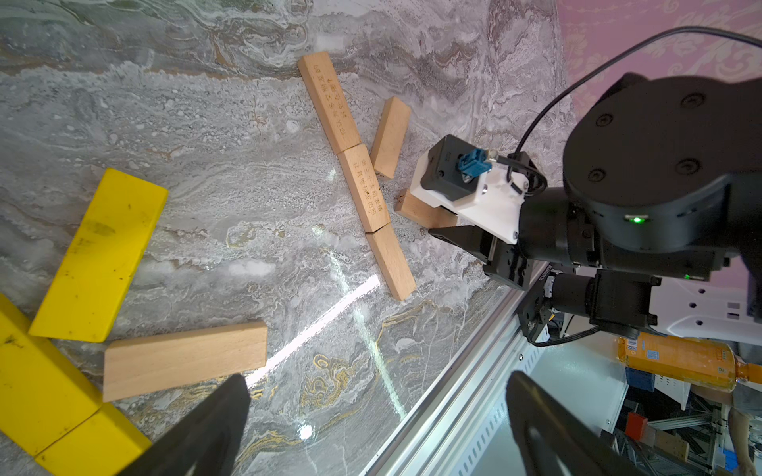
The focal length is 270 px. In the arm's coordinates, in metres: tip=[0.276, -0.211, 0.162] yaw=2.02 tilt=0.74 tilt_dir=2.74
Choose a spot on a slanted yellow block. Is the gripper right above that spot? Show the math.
Slanted yellow block: pixel (80, 306)
Spot straight below the gripper: (274, 298)
Offset right in the picture: about -0.106 m
Offset up in the picture: about 0.012 m, after correcting for the viewing angle (in raw pixels, the point is below the landing spot)
Picture right, in the arm's axes = (cos(yaw), sin(yaw)) = (cos(2.02), sin(2.02)) = (-0.434, 0.901)
Picture up, in the arm's axes = (-sin(yaw), cos(yaw)) = (-0.901, -0.434)
Move = offset right * picture right + offset up * picture up = -0.106 * (-0.434, 0.901) + 0.012 * (-0.901, -0.434) = (0.035, -0.101) m
New position = tip + move = (0.276, -0.211) + (0.035, -0.101) = (0.311, -0.312) m
Length of the move = sqrt(0.035^2 + (-0.101)^2) = 0.107 m
Lined up (within 0.02 m)? 0.107 >= 0.02, so no
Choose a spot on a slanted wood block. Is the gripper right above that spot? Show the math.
Slanted wood block: pixel (393, 127)
Spot straight below the gripper: (274, 298)
Offset right in the picture: about 0.110 m
Offset up in the picture: about 0.147 m
Picture right, in the arm's axes = (cos(yaw), sin(yaw)) = (cos(2.02), sin(2.02)) = (-0.434, 0.901)
Picture up, in the arm's axes = (-sin(yaw), cos(yaw)) = (-0.901, -0.434)
Move = offset right * picture right + offset up * picture up = 0.110 * (-0.434, 0.901) + 0.147 * (-0.901, -0.434) = (-0.180, 0.035) m
New position = tip + move = (0.276, -0.211) + (-0.180, 0.035) = (0.096, -0.176) m
Length of the move = sqrt((-0.180)^2 + 0.035^2) = 0.183 m
Lined up (within 0.02 m)? 0.183 >= 0.02, so no
